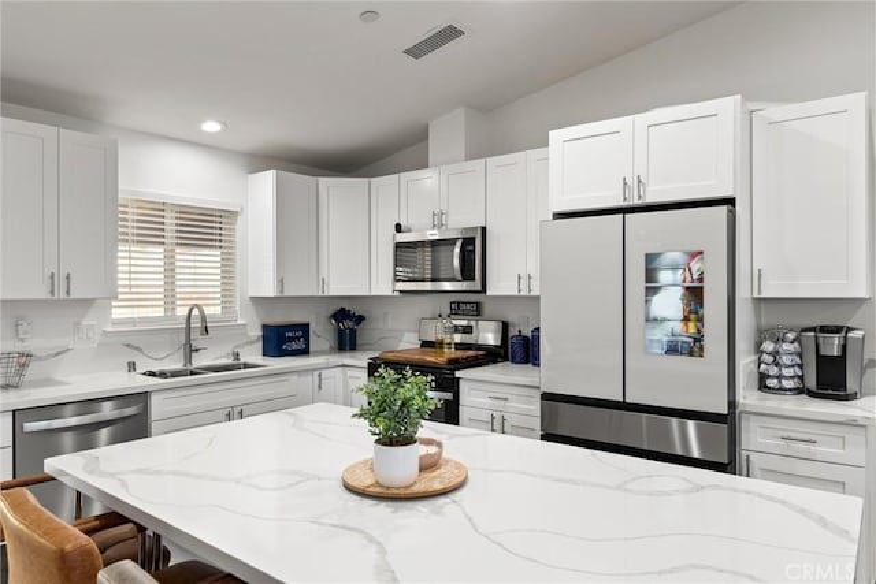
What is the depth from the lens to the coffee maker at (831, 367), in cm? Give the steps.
Edges: (833, 324), (833, 400)
Real size parallel to the image plane ≈ 34.5 cm
Size in pixels = 400 - 324 = 76 px
Focal length ≈ 590 px
Distance = focal length * real size / size in pixels = 590 * 34.5 / 76 = 267.8 cm
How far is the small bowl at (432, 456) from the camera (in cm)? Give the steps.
Edges: (426, 437), (426, 471)
Real size parallel to the image plane ≈ 9.4 cm
Size in pixels = 471 - 437 = 34 px
Distance = focal length * real size / size in pixels = 590 * 9.4 / 34 = 163.1 cm
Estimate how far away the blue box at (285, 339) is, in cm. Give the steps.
Edges: (261, 339), (310, 339)
Real size parallel to the image plane ≈ 36.3 cm
Size in pixels = 310 - 261 = 49 px
Distance = focal length * real size / size in pixels = 590 * 36.3 / 49 = 437.1 cm
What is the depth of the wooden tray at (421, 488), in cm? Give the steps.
Edges: (340, 477), (468, 476)
Real size parallel to the image plane ≈ 33.5 cm
Size in pixels = sqrt((468 - 340)^2 + (477 - 476)^2) = 128 px
Distance = focal length * real size / size in pixels = 590 * 33.5 / 128 = 154.4 cm
